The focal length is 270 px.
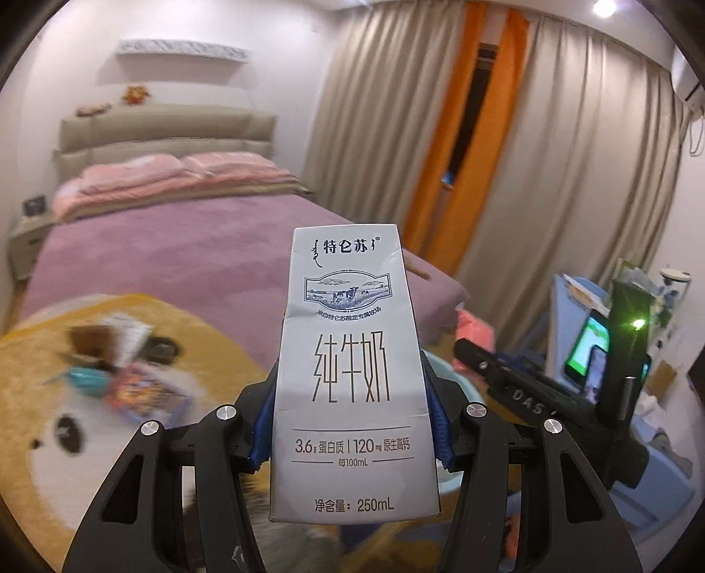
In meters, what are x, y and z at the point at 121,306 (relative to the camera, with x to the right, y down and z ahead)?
(-0.341, 0.019, 0.289)

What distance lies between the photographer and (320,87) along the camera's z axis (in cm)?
217.3

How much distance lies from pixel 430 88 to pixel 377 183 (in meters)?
0.875

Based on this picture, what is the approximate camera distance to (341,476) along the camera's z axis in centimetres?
7.2

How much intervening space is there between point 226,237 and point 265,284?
1.242 ft

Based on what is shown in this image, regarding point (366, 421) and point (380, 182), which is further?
point (380, 182)

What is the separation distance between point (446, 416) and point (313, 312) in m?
0.064

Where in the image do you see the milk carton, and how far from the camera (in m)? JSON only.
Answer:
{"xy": [353, 366], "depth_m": 0.095}

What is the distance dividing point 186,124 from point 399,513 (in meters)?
2.290

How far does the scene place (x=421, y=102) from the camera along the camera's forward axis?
1554 millimetres

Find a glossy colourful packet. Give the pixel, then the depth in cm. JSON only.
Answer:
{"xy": [146, 392], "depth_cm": 20.1}

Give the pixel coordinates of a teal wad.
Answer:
(86, 380)

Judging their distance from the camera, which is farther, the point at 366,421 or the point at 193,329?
the point at 193,329

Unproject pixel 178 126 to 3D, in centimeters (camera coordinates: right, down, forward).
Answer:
(-129.0, -122.4, 140.3)

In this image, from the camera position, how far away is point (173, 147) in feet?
4.720

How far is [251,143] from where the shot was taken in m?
1.947

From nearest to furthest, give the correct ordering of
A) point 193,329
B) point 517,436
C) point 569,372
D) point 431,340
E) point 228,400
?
point 517,436 < point 228,400 < point 193,329 < point 569,372 < point 431,340

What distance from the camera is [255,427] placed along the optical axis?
7.2cm

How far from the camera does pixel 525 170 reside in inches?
49.78

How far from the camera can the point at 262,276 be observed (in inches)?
32.78

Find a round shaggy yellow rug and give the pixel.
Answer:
(39, 378)
